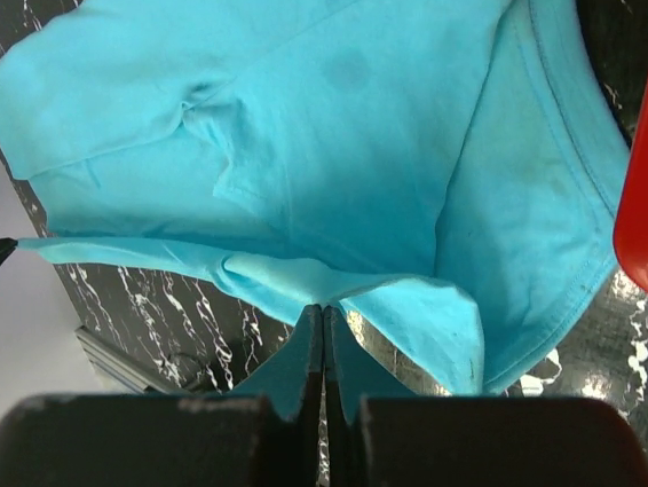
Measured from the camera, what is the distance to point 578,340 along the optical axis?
0.23 meters

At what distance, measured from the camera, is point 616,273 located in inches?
7.83

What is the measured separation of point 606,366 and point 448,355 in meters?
0.08

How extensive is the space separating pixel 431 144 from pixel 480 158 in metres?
0.02

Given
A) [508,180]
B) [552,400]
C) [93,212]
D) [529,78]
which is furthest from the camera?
[93,212]

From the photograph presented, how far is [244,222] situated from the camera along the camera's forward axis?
333mm

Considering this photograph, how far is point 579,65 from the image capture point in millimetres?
168

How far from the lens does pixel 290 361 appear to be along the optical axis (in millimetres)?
95

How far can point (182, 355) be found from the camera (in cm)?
55.4

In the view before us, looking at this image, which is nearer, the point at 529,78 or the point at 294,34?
the point at 529,78

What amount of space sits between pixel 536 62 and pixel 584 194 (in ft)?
0.19

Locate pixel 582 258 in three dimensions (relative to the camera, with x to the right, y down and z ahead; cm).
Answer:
(11.5, 0.7, 19.8)

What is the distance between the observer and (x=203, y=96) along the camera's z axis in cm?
28.3

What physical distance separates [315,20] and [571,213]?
148mm

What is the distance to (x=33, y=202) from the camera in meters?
0.61

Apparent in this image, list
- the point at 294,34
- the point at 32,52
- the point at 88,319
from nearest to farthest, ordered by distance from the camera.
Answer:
the point at 294,34 < the point at 32,52 < the point at 88,319

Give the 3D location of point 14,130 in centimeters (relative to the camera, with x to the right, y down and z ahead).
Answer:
(-34.7, -12.7, 50.4)

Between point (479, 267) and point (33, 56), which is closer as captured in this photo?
point (479, 267)

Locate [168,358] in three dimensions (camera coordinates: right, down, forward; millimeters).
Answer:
(-204, 151, 585)

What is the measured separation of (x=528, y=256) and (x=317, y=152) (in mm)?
123

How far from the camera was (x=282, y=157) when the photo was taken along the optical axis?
0.881 ft

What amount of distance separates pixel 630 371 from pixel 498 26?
0.576 feet

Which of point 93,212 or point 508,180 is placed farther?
point 93,212
